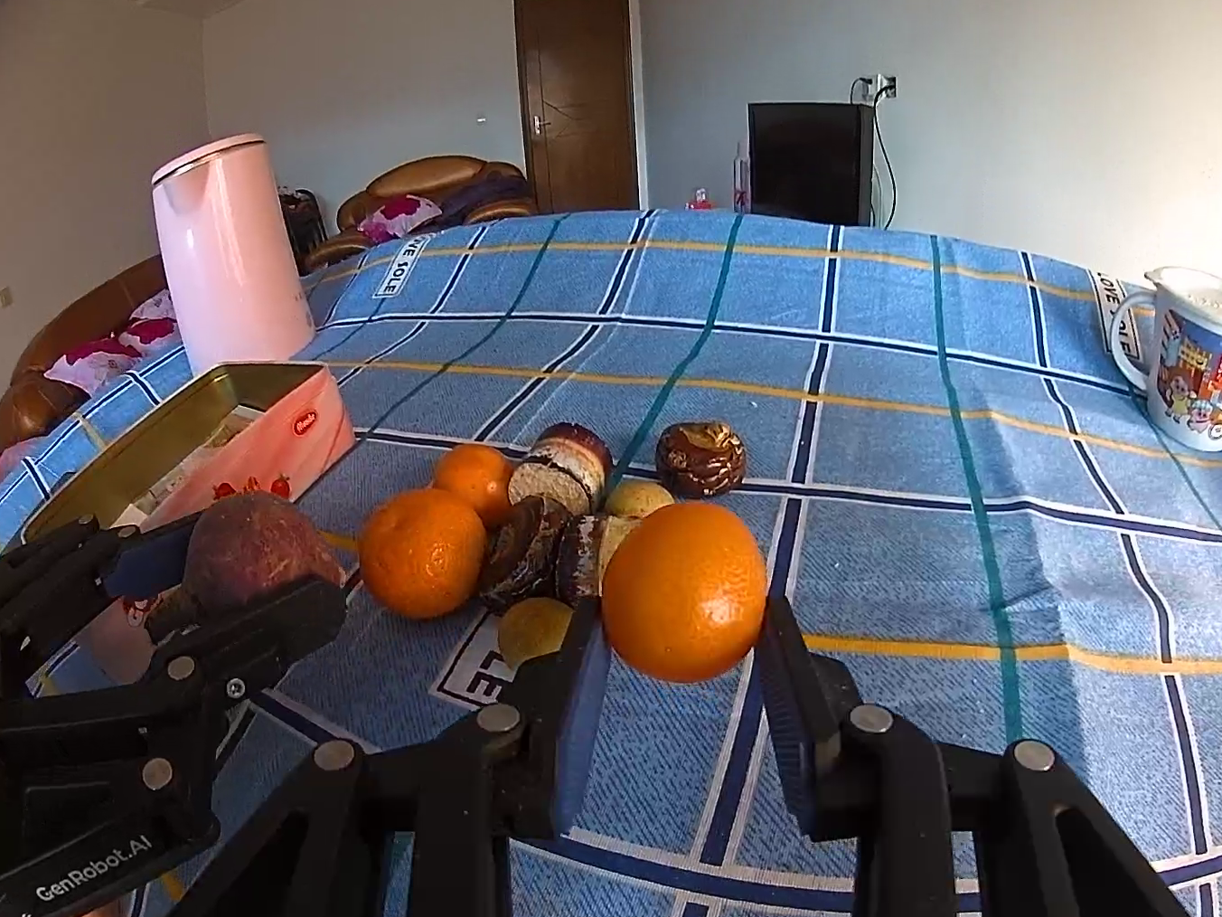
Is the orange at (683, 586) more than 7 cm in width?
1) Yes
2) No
2
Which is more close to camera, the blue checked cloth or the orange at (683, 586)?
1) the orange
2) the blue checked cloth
1
